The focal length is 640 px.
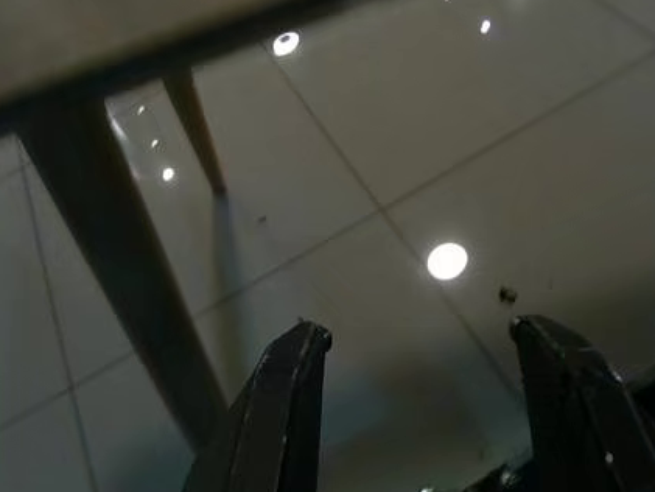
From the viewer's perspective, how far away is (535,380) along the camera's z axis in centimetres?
10.1

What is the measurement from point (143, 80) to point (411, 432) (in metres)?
0.723

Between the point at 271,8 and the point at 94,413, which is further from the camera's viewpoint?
the point at 94,413

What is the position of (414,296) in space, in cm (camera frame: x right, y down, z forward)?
(13.1, 7.5, 94.8)

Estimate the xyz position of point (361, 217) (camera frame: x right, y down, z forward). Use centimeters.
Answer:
(5.7, -4.7, 104.2)

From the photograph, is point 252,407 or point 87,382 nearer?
point 252,407

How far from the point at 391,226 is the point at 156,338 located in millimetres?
604

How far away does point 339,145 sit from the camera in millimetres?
1139

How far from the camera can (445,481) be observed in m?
0.787

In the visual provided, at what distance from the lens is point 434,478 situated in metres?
0.794

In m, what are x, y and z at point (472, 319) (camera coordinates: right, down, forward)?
(0.207, 0.105, 0.903)

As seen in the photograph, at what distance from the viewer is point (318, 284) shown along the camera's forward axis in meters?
1.002

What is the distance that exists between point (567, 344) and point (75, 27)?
0.178 m

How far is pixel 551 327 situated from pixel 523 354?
0.034 feet

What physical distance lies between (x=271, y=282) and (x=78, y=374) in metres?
0.328

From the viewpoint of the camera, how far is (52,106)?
204mm

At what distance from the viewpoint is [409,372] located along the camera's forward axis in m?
0.883

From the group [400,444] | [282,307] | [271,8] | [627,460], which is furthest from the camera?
[282,307]

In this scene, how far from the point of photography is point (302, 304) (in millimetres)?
988

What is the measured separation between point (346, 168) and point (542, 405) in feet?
3.353

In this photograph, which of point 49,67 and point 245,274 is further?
point 245,274

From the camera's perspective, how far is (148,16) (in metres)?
0.195

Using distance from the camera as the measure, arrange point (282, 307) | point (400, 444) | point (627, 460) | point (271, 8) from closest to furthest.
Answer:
point (627, 460)
point (271, 8)
point (400, 444)
point (282, 307)
